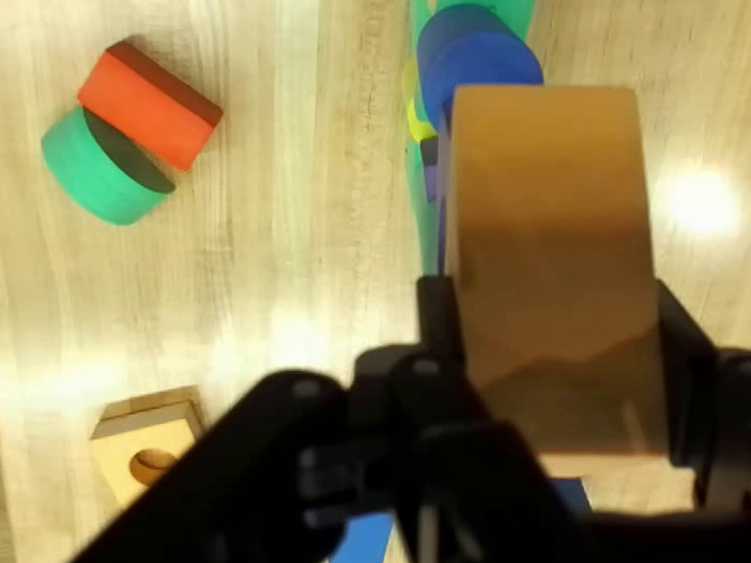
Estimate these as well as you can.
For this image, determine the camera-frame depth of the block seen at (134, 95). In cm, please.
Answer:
Approx. 46 centimetres
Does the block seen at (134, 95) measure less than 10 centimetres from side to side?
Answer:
Yes
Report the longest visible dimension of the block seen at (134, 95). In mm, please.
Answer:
Approx. 75 millimetres
